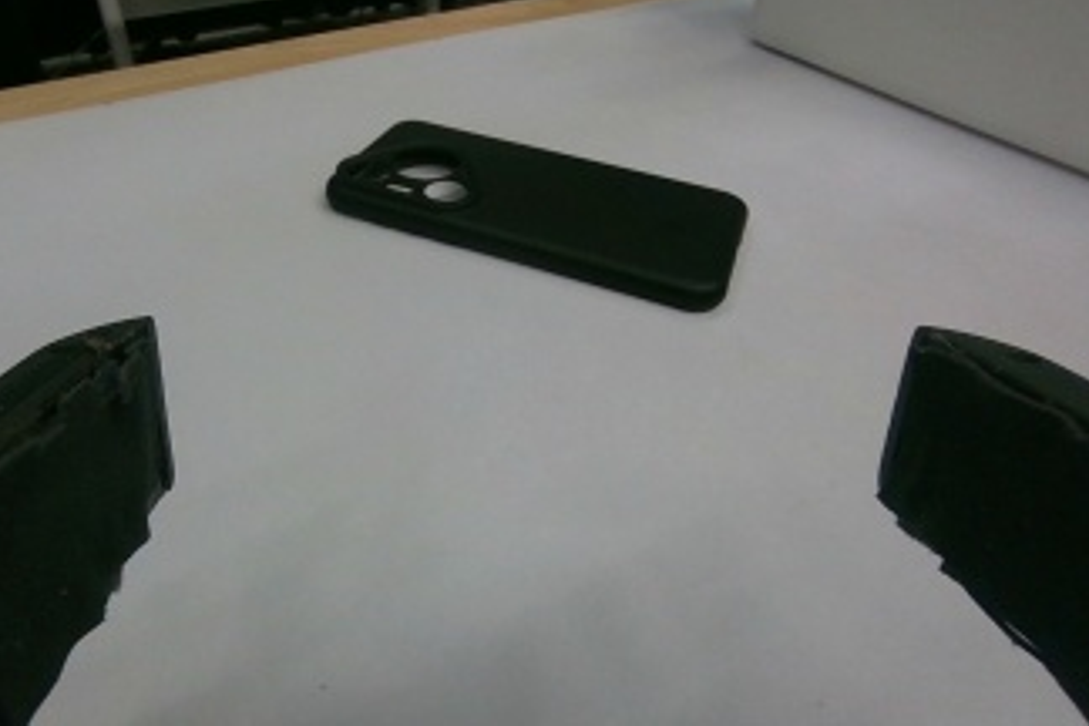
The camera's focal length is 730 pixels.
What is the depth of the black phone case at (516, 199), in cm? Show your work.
Real size ≈ 16.2 cm
Edges: (352, 155), (735, 259)
Size in pixels = √((735 − 352)² + (259 − 155)²) = 397 px
Depth = focal length × real size / size in pixels = 730 × 16.2 / 397 = 29.8 cm
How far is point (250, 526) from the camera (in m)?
0.189
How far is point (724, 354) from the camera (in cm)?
24.4
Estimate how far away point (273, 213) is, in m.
0.302
